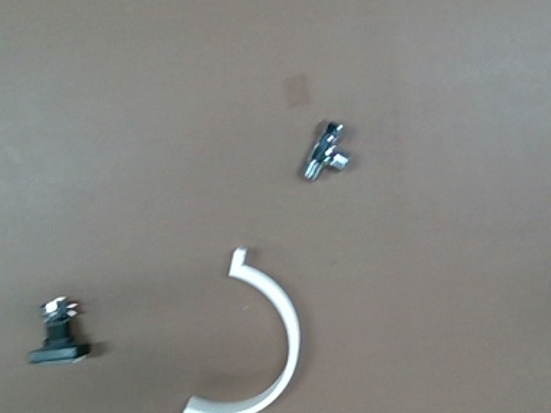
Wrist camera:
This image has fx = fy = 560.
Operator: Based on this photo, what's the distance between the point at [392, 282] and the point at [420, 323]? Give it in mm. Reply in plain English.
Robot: The point at [420, 323] lies at a distance from the point at [392, 282] of about 51 mm.
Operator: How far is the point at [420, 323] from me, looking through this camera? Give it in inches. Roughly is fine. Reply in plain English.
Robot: The estimated depth of the point at [420, 323] from the camera is 22 in.
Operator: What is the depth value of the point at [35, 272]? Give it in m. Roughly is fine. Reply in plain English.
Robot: The point at [35, 272] lies at roughly 0.59 m from the camera.
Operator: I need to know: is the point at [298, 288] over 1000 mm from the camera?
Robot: No
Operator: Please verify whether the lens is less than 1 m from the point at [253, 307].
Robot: Yes
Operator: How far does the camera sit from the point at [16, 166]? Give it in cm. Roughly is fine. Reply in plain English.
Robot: In camera coordinates, the point at [16, 166] has a depth of 58 cm.
